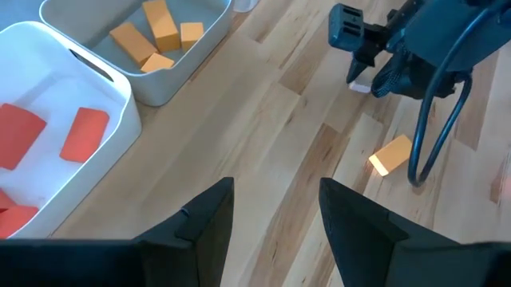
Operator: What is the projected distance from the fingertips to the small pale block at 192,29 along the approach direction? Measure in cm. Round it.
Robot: The small pale block at 192,29 is 27 cm ahead.
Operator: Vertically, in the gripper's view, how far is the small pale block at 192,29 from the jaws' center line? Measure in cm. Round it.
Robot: Go 8 cm up.
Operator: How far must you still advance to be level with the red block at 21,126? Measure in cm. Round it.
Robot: 17 cm or so.
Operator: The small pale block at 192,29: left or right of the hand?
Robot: left
